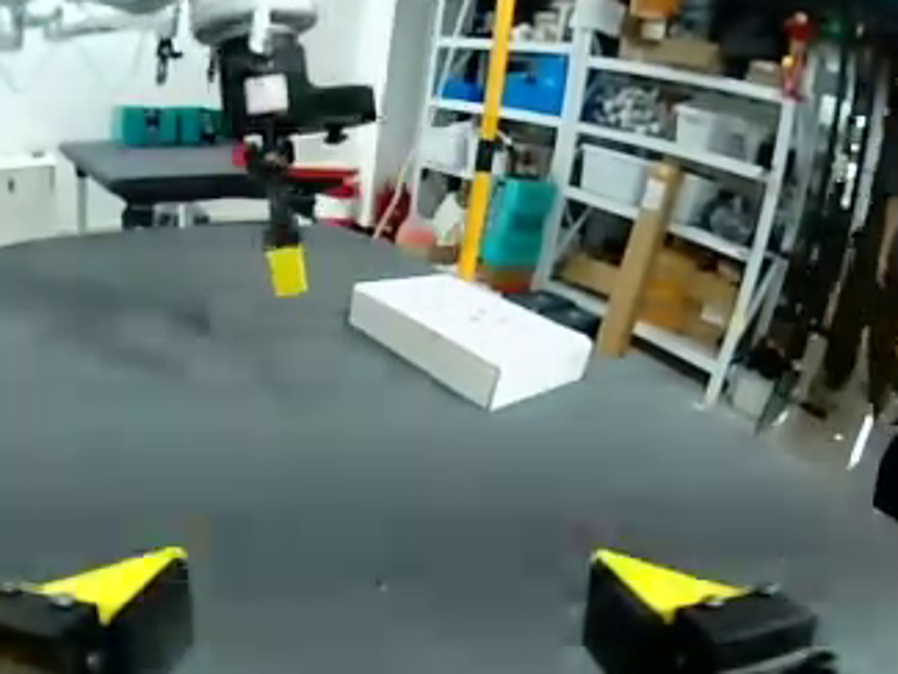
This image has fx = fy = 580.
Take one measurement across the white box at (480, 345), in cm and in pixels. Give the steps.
Real size ≈ 22.9 cm
Edges: (356, 285), (563, 385)
Size in the image = √((563 − 356)² + (385 − 285)²) = 230 px
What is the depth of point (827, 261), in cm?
214.4
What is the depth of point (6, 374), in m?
0.418
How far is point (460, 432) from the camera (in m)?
0.444
